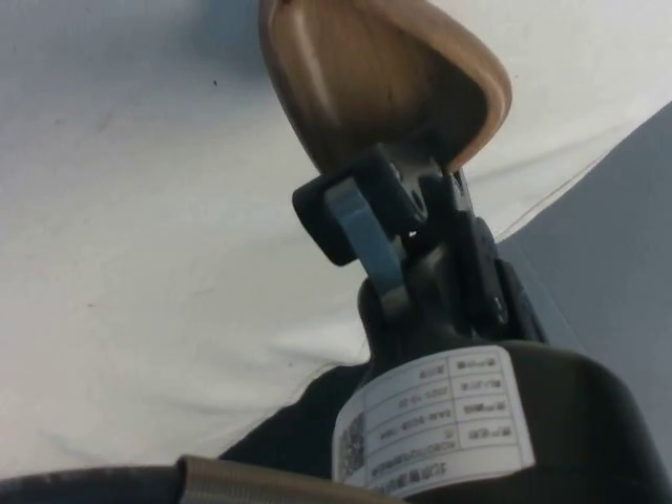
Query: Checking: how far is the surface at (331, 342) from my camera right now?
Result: 67 centimeters
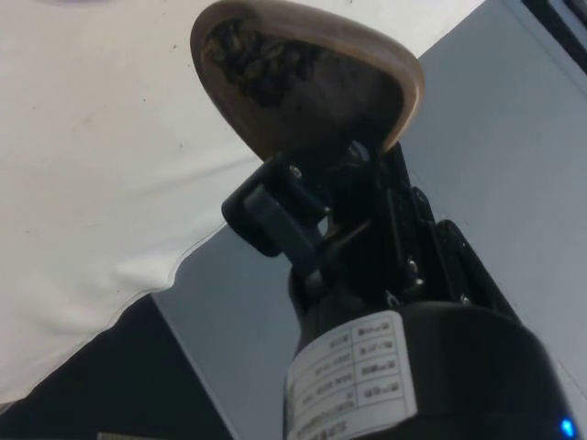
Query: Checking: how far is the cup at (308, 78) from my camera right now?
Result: 20 centimeters
